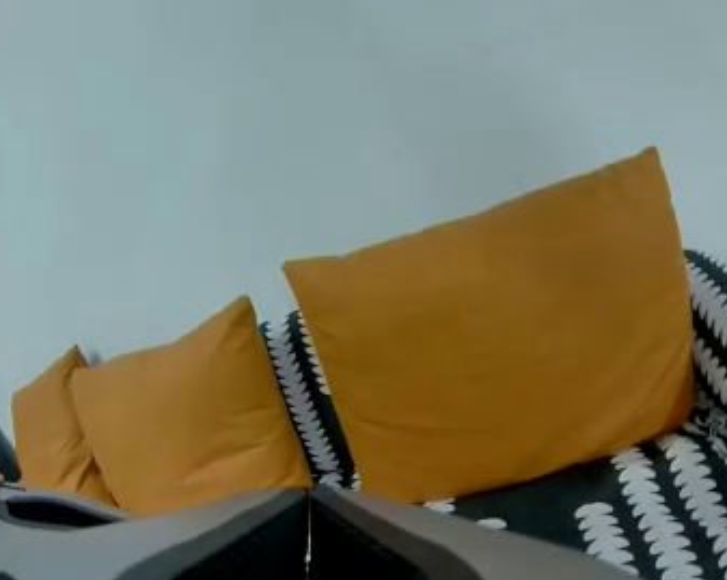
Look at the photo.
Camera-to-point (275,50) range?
19.1 inches
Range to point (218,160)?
21.3 inches
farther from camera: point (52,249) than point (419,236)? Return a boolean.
true
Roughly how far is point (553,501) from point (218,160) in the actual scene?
28.9 inches
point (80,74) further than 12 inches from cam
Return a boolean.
true
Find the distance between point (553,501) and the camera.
13.2 inches
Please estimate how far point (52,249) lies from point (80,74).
16.9 inches
